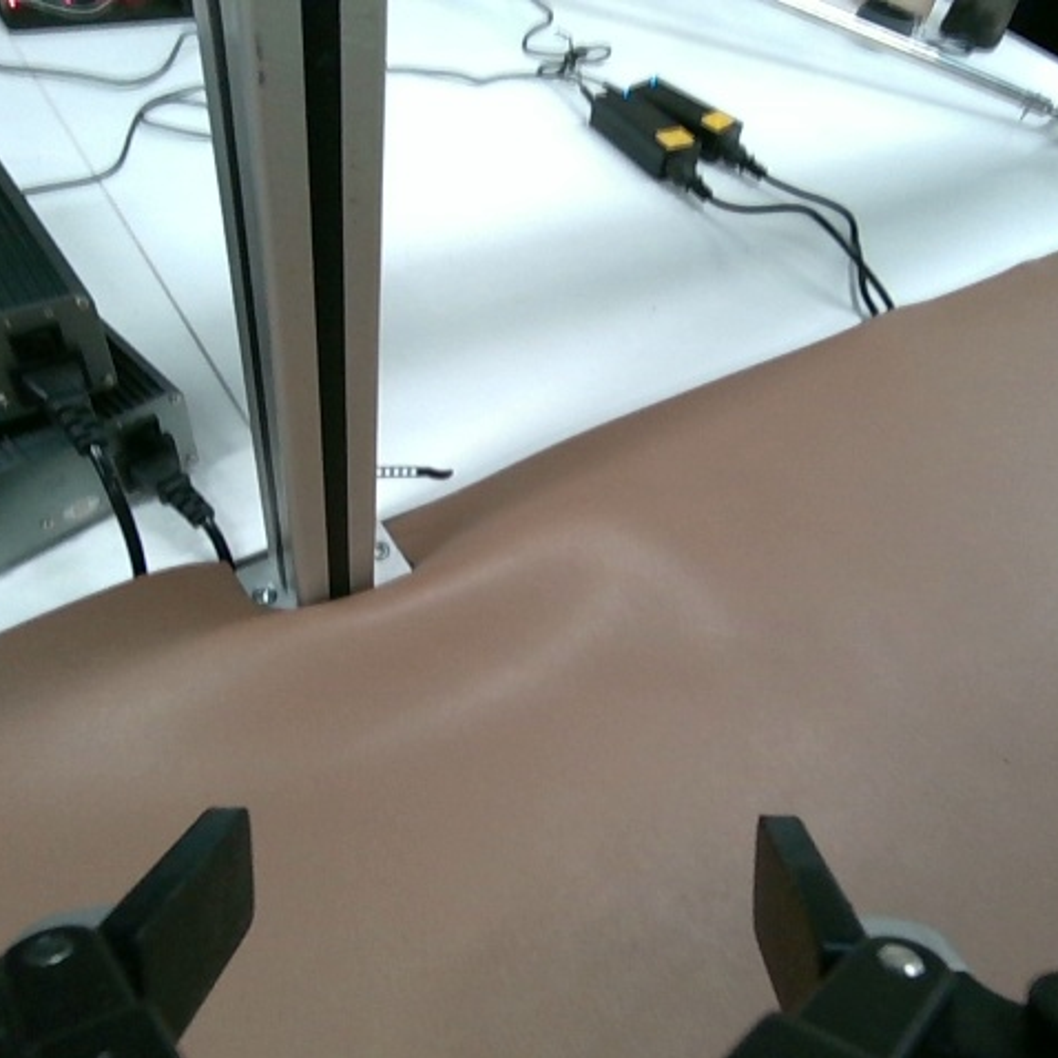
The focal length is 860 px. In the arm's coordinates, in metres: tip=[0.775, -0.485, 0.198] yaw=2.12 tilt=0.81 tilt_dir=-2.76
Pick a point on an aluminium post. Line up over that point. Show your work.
Aluminium post: at (302, 288)
Where the gripper would land: (440, 1055)
Offset right in the picture: about -0.070 m
Offset up in the picture: about 0.177 m
Picture right, in the arm's axes = (cos(yaw), sin(yaw)) = (cos(2.12), sin(2.12)) = (-0.522, 0.853)
Picture up, in the arm's axes = (-sin(yaw), cos(yaw)) = (-0.853, -0.522)
Move = offset right * picture right + offset up * picture up = -0.070 * (-0.522, 0.853) + 0.177 * (-0.853, -0.522) = (-0.114, -0.152) m
Target = tip + move = (0.775, -0.485) + (-0.114, -0.152) = (0.661, -0.637) m
Length of the move = sqrt((-0.114)^2 + (-0.152)^2) = 0.190 m
Lined up before the move (within 0.02 m)? 0.190 >= 0.02, so no
